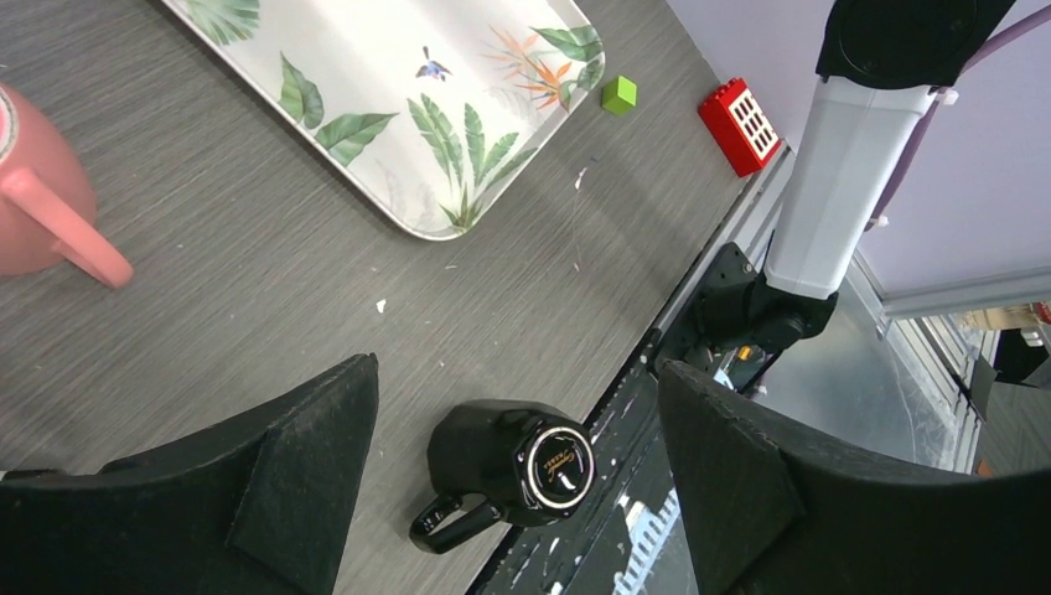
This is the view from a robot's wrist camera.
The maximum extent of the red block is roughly 0.103 m.
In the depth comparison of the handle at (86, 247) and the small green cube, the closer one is the handle.
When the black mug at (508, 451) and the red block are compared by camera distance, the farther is the red block.
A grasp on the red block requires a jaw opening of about 0.064 m.
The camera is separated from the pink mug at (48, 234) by 0.263 m.
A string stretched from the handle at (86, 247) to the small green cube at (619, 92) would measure 0.446 m.
